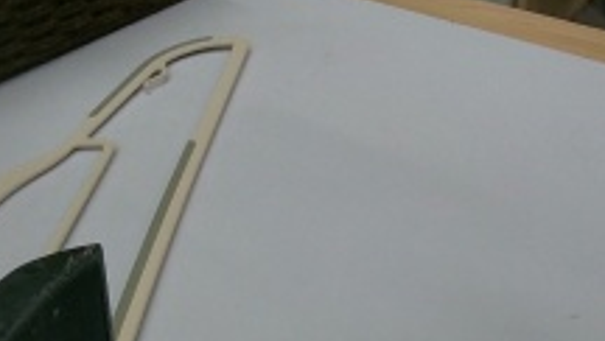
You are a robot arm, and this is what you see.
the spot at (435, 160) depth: 0.338 meters
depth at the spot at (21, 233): 0.316 meters
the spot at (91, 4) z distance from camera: 0.477 meters
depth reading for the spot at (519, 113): 0.370 meters
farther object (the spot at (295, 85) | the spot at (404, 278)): the spot at (295, 85)
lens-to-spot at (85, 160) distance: 0.364 meters
